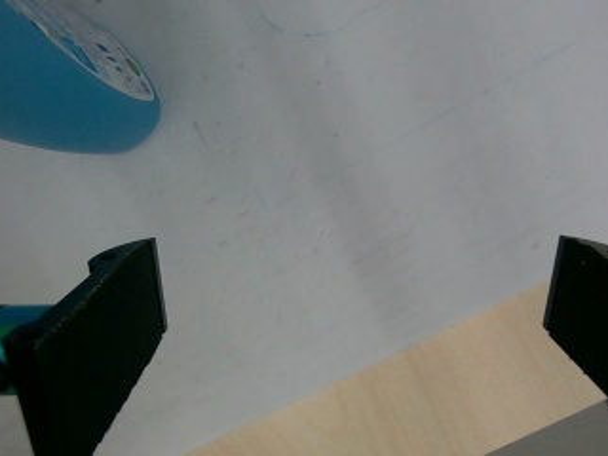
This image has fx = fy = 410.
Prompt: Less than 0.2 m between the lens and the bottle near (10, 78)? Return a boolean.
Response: true

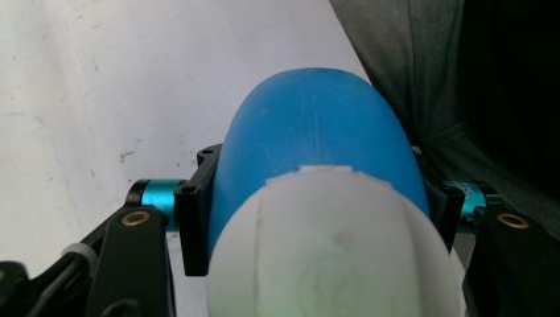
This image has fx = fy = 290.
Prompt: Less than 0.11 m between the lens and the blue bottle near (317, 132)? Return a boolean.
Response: true

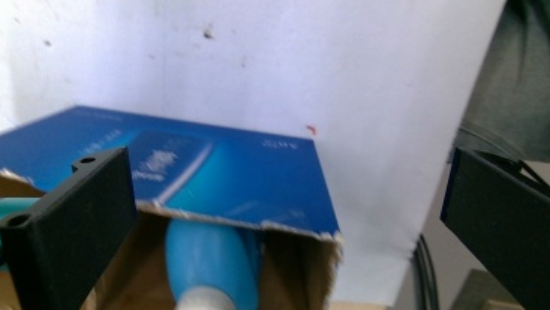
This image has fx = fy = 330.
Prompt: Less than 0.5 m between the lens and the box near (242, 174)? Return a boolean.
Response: true

